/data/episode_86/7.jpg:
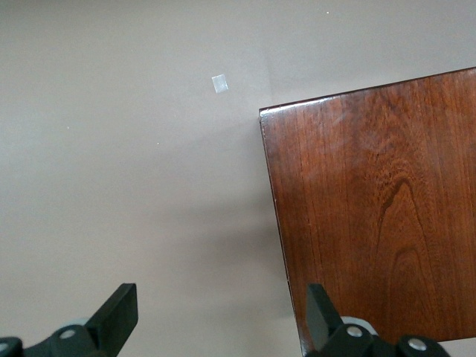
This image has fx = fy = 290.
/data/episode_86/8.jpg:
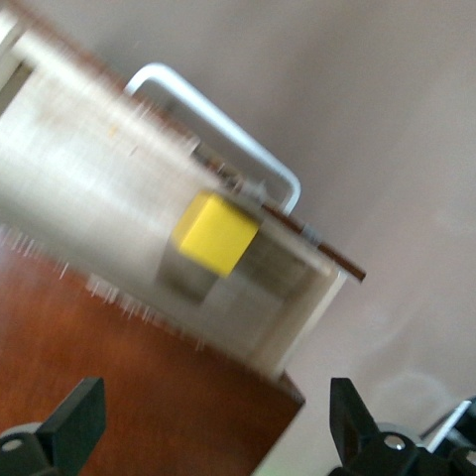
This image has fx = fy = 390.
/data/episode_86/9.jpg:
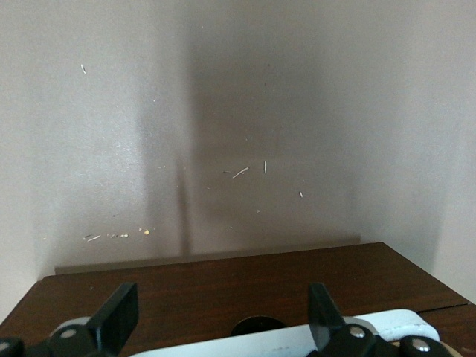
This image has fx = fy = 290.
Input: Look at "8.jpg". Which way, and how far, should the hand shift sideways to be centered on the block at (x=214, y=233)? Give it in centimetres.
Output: Left by 1.2 centimetres.
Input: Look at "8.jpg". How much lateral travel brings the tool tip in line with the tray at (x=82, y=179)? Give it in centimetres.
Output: Left by 12.2 centimetres.
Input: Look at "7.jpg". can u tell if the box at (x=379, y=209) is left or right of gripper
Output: Right.
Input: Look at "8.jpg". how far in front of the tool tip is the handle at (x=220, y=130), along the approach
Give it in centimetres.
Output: ~19.4 centimetres.
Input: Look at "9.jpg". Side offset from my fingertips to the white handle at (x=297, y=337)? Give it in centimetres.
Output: Right by 4.0 centimetres.
